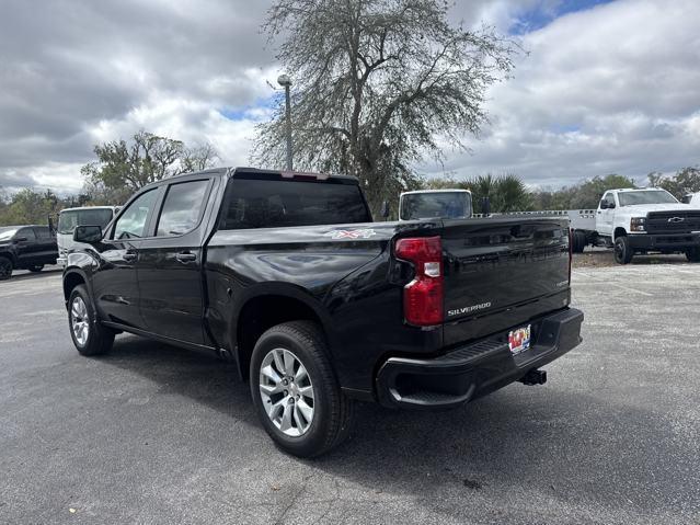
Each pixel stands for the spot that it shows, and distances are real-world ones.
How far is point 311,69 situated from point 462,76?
16.7 ft

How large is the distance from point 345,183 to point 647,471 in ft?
10.6

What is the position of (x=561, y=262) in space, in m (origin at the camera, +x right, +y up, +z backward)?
(1.56, 0.00, -3.79)

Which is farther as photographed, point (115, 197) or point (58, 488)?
point (115, 197)

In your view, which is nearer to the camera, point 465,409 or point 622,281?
point 465,409

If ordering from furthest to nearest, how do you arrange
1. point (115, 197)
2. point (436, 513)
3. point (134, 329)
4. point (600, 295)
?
1. point (115, 197)
2. point (600, 295)
3. point (134, 329)
4. point (436, 513)

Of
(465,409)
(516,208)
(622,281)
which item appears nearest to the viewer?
(465,409)

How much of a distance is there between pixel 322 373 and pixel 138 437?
158 centimetres

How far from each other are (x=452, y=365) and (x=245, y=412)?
2065 mm

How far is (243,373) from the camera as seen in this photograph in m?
3.72

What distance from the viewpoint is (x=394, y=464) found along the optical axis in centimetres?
314

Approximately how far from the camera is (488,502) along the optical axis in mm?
2677

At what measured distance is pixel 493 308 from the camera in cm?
304

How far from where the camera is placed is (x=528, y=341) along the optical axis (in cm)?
338

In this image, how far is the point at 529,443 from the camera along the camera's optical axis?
3335 mm

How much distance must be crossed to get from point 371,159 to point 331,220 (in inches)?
541

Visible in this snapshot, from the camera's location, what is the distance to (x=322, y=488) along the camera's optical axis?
2887 millimetres

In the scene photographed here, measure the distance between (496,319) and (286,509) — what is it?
1.59 meters

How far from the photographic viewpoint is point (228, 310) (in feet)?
11.9

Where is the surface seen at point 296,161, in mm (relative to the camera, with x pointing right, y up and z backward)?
(-1816, 3407, -17326)

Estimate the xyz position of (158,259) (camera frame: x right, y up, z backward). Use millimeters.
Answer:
(-1607, 28, -4295)

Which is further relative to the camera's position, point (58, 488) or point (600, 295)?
point (600, 295)

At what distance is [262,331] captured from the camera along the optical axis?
3.73 metres
